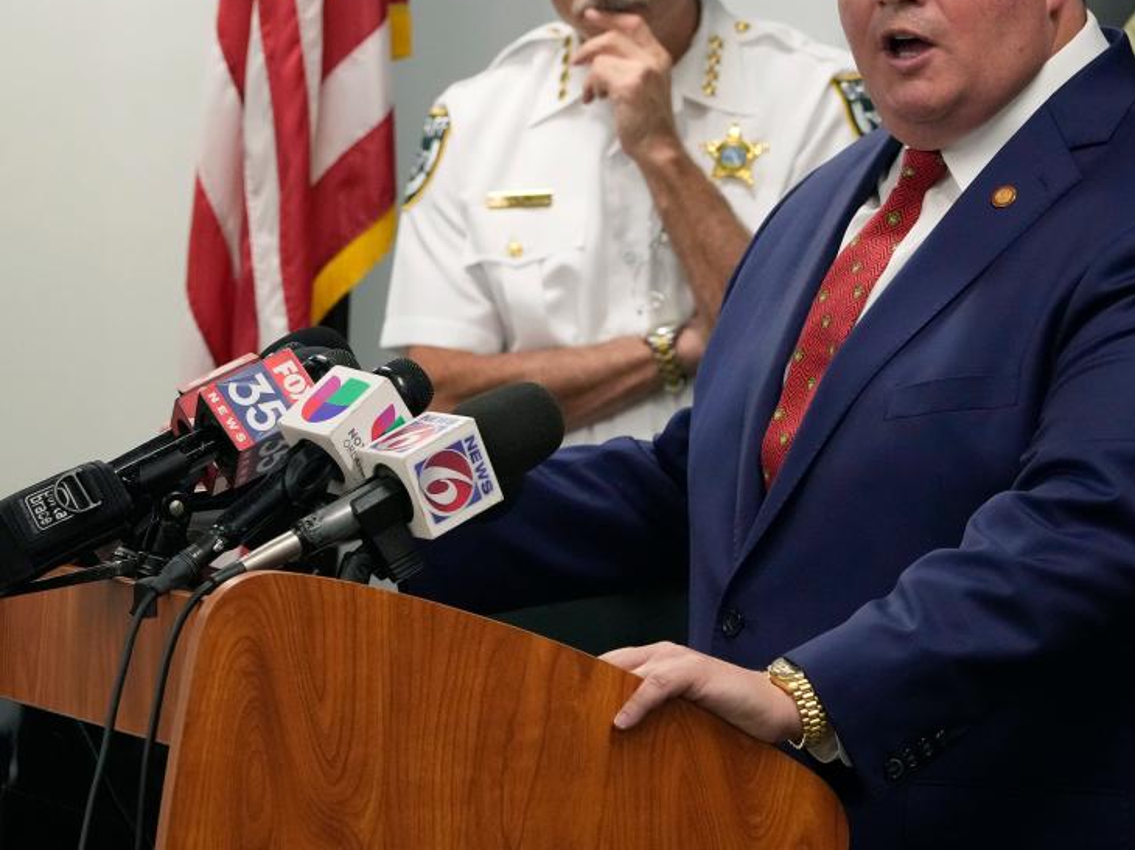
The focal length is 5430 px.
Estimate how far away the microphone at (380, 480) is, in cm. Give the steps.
Edge pixels: (206, 586), (556, 402)
Actual size across the view ≈ 22.7 cm
Size in pixels = √((556 − 206)² + (586 − 402)²) = 395 px
Distance = focal length × actual size ÷ size in pixels = 5430 × 22.7 ÷ 395 = 312.1 cm
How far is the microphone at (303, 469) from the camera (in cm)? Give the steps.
Edge pixels: (136, 610), (427, 378)
Actual size across the view ≈ 21.5 cm
Size in pixels = √((427 − 136)² + (610 − 378)²) = 372 px
Distance = focal length × actual size ÷ size in pixels = 5430 × 21.5 ÷ 372 = 313.8 cm
